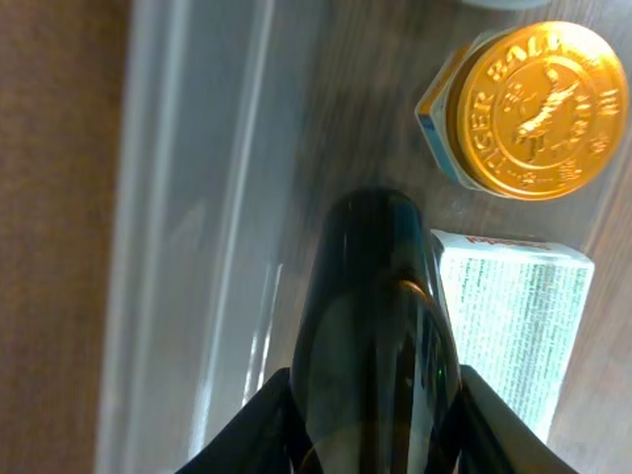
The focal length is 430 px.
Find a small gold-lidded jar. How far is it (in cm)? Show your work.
Position in the image: (523, 105)
Edge pixels: (508, 31), (540, 200)
Size in pixels = sqrt((540 - 508)^2 + (200 - 31)^2) = 172 px
Real size ≈ 3.7 cm
Distance from the camera = focal length * real size / size in pixels = 430 * 3.7 / 172 = 9.2 cm
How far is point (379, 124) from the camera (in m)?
0.148
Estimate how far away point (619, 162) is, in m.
0.154
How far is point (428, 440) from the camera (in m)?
0.071
